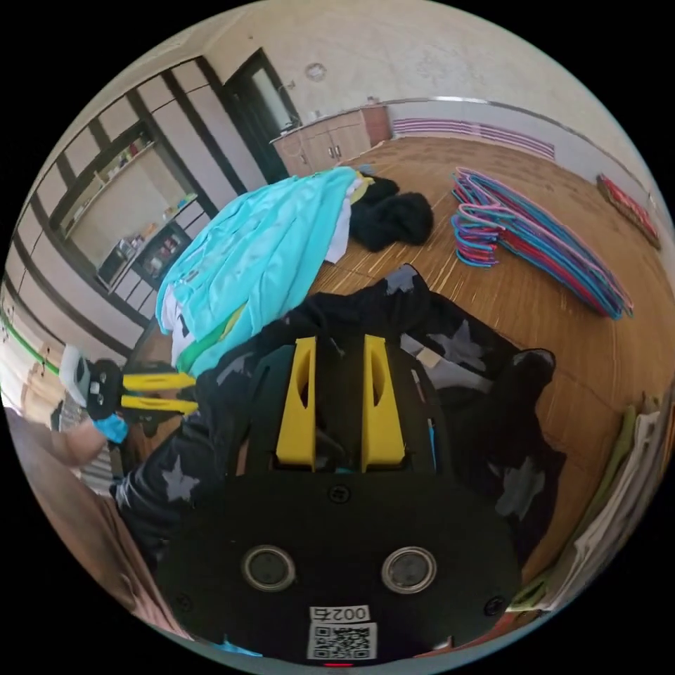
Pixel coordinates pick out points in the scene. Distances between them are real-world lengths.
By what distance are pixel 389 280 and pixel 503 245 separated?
0.263m

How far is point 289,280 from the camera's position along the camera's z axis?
32.0 centimetres

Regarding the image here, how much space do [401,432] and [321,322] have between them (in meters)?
0.232

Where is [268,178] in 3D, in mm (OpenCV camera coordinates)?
(-1119, -2539, 2363)

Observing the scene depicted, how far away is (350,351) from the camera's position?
24.8cm

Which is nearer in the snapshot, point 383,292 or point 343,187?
point 383,292

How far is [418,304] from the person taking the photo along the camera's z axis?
0.836 ft

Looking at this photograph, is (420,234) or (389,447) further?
(420,234)

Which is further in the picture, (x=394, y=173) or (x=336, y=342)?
(x=394, y=173)

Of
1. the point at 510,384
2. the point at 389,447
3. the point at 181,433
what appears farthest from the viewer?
the point at 181,433

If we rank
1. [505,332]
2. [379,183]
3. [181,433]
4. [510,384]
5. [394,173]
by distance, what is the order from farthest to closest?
[394,173]
[379,183]
[181,433]
[505,332]
[510,384]

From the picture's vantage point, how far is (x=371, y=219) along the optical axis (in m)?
0.334

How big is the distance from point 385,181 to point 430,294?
426 millimetres

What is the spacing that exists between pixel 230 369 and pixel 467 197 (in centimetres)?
59.4

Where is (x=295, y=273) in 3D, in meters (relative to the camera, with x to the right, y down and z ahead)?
(-0.076, -0.117, 0.326)

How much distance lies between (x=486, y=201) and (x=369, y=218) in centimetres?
23.4

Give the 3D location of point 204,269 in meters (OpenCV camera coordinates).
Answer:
(-0.331, -0.174, 0.400)

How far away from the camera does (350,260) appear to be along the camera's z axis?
36.7 centimetres

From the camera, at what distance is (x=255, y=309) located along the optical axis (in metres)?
0.303

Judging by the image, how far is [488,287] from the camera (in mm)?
251

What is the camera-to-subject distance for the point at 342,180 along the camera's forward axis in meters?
0.360

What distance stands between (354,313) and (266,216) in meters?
0.354

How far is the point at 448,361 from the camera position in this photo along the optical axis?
0.209 meters
